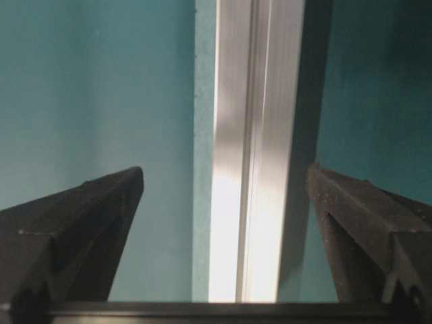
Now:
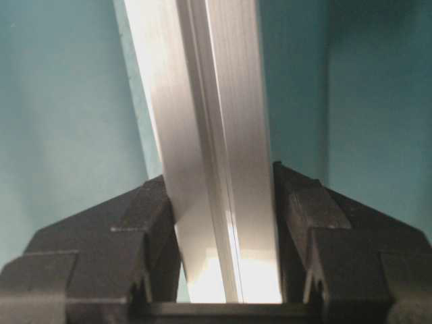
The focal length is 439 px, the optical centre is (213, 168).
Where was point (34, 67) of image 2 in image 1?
[109, 58]
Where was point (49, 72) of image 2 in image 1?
[123, 64]
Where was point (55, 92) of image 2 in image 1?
[124, 84]
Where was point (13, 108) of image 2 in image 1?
[80, 93]
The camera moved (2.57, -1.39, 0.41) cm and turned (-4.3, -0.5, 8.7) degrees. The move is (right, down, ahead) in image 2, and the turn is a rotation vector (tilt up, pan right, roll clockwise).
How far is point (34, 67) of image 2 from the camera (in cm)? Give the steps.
In image 1: (109, 58)
Lens distortion: small
Without the rotation = (109, 58) rotated by (4.3, 0.5, -8.7) degrees = (93, 40)
Disparity in x = 93 - 34 = 59 px
Pixels from centre = 93 - 213 = -120 px
Depth = (focal length · move right - pixels from centre · move ahead) / disparity = (439 · 2.57 - (-120) · 0.41) / 59 = (1128.23 - (-49.2)) / 59 = 1177.43 / 59 = 20.0 cm
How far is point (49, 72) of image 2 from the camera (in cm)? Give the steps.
In image 1: (123, 64)
Lens distortion: small
Without the rotation = (123, 64) rotated by (4.3, 0.5, -8.7) degrees = (108, 44)
Disparity in x = 108 - 49 = 59 px
Pixels from centre = 108 - 213 = -105 px
Depth = (focal length · move right - pixels from centre · move ahead) / disparity = (439 · 2.57 - (-105) · 0.41) / 59 = (1128.23 - (-43.05)) / 59 = 1171.28 / 59 = 19.9 cm
